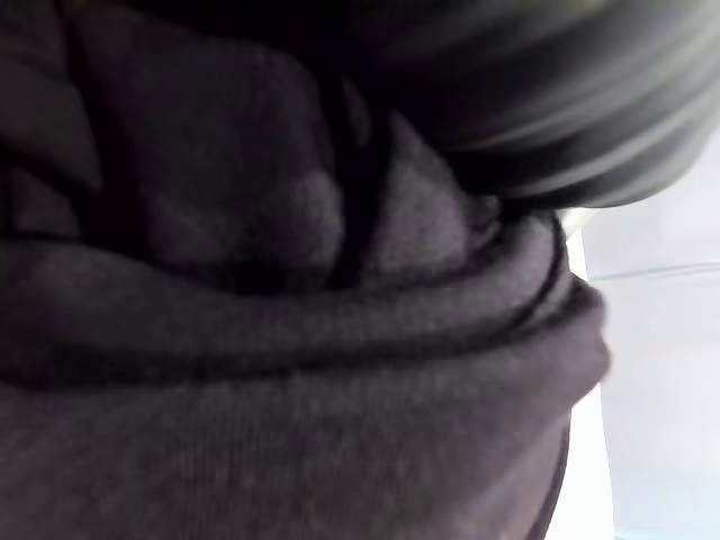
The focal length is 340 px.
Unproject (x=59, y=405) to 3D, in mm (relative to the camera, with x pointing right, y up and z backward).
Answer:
(-54, -22, -59)

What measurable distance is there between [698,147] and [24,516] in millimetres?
143

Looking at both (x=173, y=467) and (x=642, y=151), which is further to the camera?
(x=642, y=151)

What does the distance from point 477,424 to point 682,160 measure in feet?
0.26

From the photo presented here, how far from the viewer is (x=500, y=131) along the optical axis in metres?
0.07

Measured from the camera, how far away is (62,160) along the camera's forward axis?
0.171 ft

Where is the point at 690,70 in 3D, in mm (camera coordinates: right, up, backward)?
(60, 39, -63)

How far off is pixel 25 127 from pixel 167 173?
2.0 centimetres

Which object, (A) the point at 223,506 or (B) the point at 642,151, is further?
(B) the point at 642,151

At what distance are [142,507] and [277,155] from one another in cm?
6.0

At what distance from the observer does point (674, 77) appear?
6.9 cm

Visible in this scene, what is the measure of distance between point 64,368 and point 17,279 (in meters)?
0.02

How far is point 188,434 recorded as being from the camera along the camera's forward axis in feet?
0.19

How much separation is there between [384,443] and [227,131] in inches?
2.25

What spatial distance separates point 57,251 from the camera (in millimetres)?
68

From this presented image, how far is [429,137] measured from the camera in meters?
0.07

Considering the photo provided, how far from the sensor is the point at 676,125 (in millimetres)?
83

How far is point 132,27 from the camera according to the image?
51 millimetres

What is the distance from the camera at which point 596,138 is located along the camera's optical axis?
7.4 cm

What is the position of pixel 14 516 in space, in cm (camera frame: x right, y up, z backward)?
(-5.2, -3.5, -4.8)
